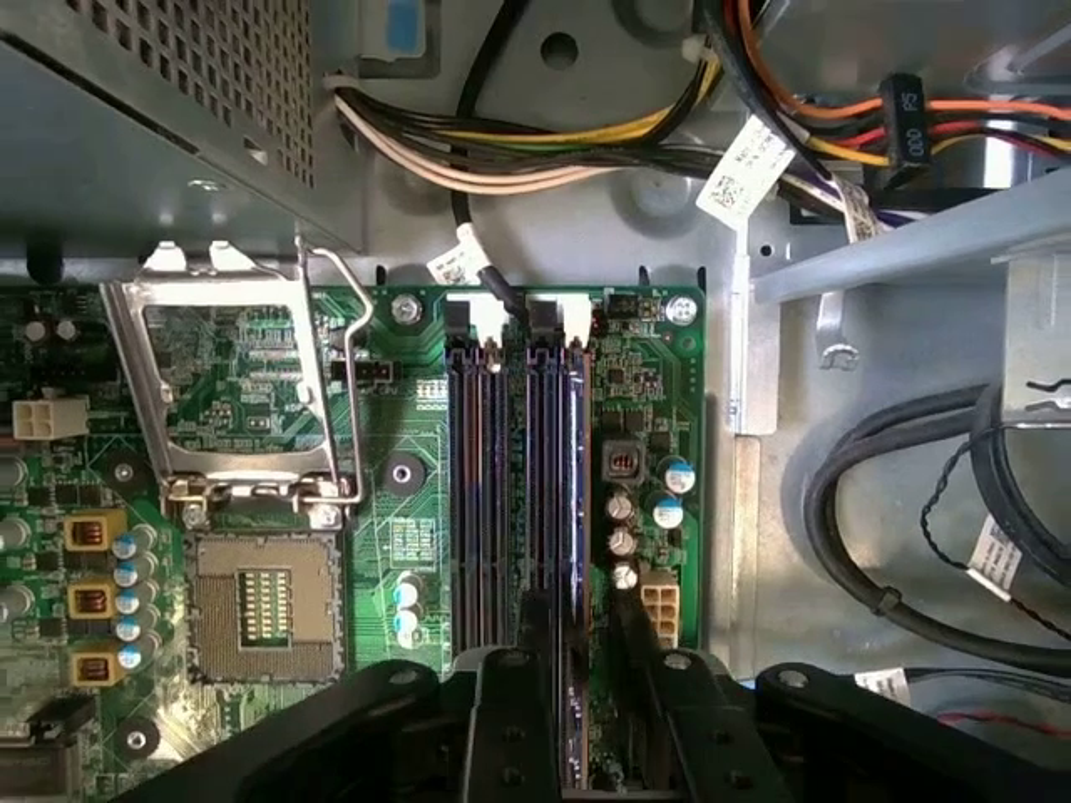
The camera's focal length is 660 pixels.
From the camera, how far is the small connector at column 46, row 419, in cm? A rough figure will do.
approximately 16 cm
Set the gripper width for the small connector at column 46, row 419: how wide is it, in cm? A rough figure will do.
approximately 1 cm
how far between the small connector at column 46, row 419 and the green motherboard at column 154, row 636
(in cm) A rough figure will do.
approximately 6 cm
